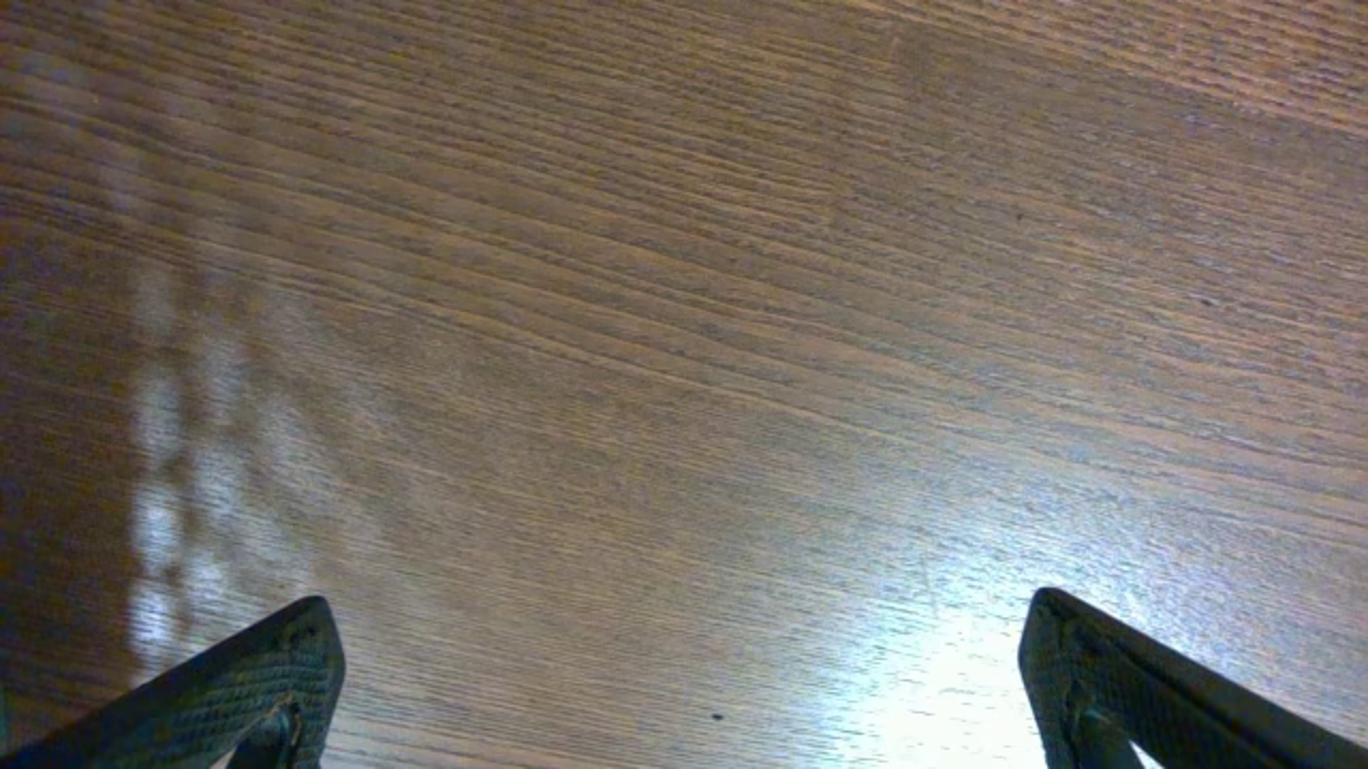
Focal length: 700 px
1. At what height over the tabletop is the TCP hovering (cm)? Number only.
11
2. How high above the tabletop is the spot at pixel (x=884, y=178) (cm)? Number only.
0
